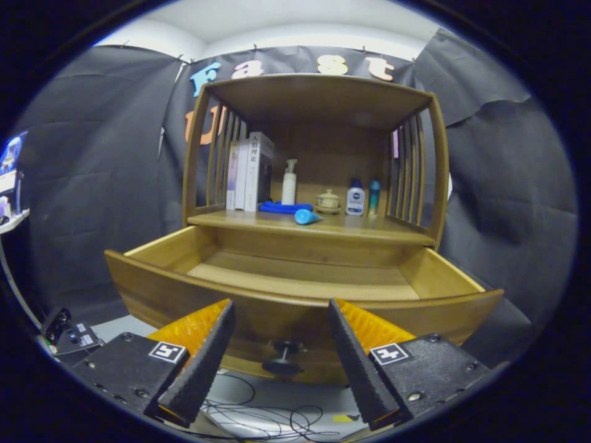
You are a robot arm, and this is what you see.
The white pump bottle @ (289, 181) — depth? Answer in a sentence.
I'd say 63.9 centimetres.
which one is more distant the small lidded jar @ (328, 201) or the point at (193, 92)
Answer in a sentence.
The point at (193, 92) sits farther back.
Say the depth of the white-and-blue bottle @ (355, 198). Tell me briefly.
Depth: 62.9 centimetres.
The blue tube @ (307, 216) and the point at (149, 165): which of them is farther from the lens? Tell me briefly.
Farther: the point at (149, 165)
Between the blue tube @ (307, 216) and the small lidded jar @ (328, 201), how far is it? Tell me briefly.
21.9 centimetres or so.
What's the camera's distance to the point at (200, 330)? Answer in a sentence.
That's 9.0 centimetres.
